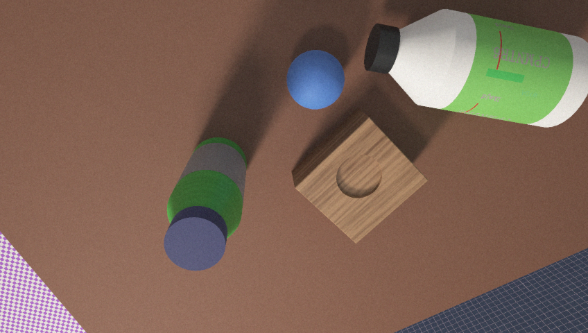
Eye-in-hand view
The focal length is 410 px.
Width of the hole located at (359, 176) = 0.03 m
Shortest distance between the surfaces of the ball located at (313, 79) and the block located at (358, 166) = 0.02 m
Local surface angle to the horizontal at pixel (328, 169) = 0°
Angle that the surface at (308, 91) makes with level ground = 25°
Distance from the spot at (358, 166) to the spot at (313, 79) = 0.07 m
